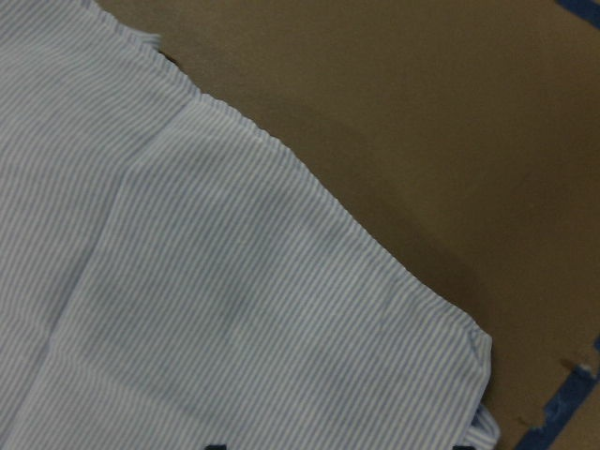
the spot at pixel 60,186 distance from lens - 7.5 in.
farther of the spot at pixel 295,65 and the spot at pixel 466,418 - The spot at pixel 295,65.
the spot at pixel 305,239 camera depth - 7.2 in.
the spot at pixel 174,329 distance from viewpoint - 7.3 in.
range to the spot at pixel 524,330 - 6.9 in.
the spot at pixel 579,17 distance to camera - 7.5 in.
